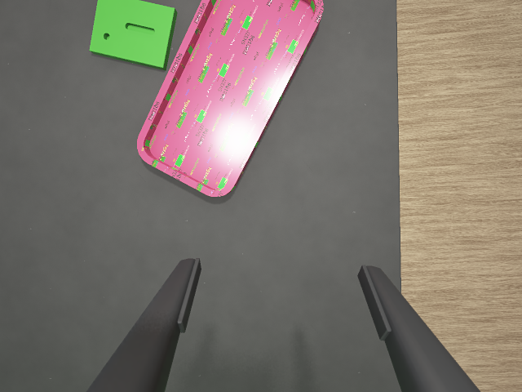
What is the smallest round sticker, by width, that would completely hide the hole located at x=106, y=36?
8 mm
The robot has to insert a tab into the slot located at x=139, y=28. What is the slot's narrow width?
7 mm
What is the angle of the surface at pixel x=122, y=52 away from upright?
90 degrees
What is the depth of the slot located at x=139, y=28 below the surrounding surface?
5 mm
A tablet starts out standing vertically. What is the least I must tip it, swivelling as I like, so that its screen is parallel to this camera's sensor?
85 degrees
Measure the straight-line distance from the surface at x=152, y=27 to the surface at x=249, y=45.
115 mm
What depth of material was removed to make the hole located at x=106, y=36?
6 mm
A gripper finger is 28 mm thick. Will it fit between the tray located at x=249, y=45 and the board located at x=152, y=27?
no
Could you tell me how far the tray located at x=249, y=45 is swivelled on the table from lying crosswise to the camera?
62 degrees
